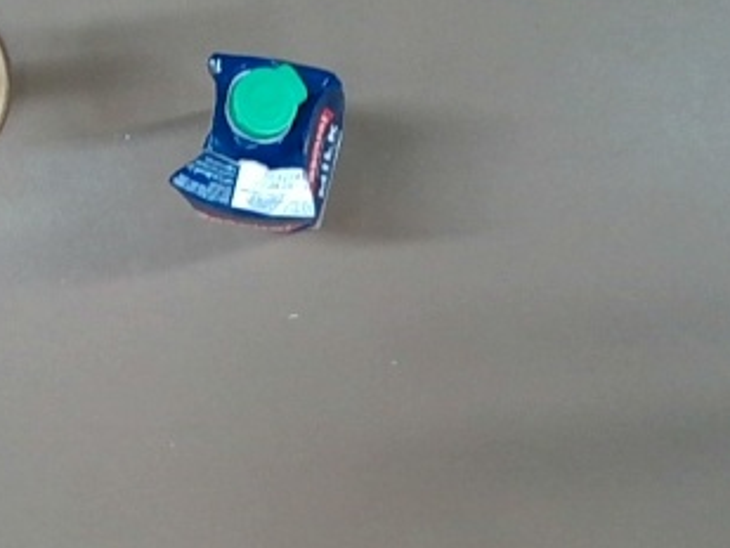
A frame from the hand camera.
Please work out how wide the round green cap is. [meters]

0.032 m

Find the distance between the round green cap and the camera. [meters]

0.415 m

